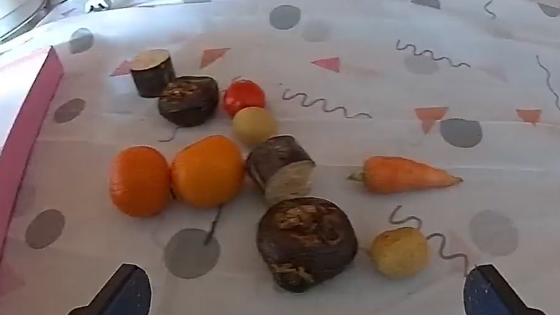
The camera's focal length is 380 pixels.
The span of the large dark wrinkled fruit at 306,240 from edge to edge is 4.4 centimeters.
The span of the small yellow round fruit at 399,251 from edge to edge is 2.7 centimeters.
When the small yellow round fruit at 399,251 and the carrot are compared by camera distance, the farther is the carrot.
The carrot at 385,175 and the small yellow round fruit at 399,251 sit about 5.1 centimeters from each other.
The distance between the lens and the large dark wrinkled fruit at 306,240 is 16.9 centimeters.
